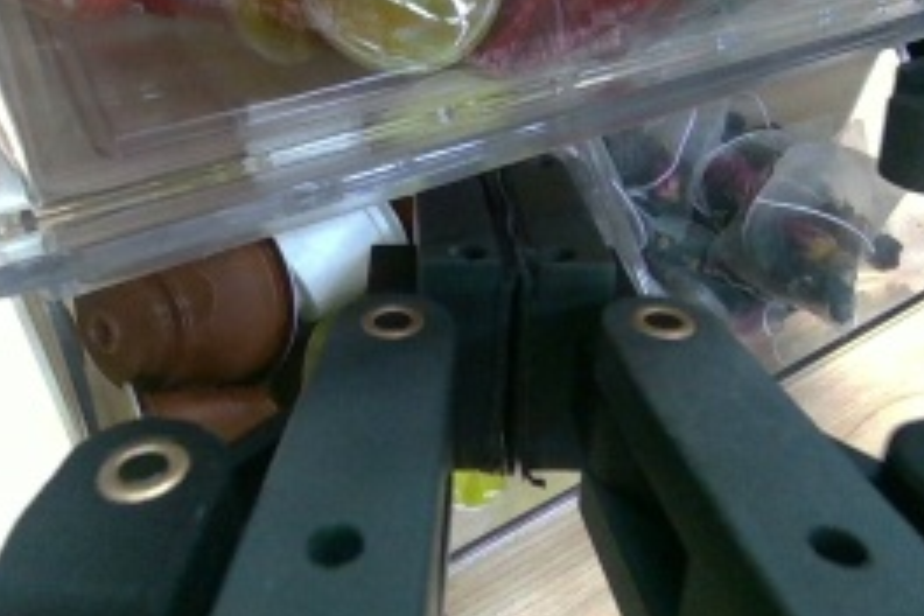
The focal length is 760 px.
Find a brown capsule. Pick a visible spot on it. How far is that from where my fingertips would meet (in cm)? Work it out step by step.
Where the fingertips would meet: pixel (467, 184), depth ≈ 10.8 cm
Brown capsule: pixel (190, 327), depth ≈ 16.6 cm
Ahead = object depth − fingertip depth = 16.6 − 10.8 = 5.8 cm
Right of the fingertips ≈ -5.8 cm
Down from the fingertips ≈ 2.9 cm
Distance = √(ahead² + right² + down²) = √(5.8² + (-5.8)² + 2.9²) = 8.7 cm
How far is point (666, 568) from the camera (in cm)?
6.8
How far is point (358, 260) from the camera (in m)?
0.187
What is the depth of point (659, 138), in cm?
23.9
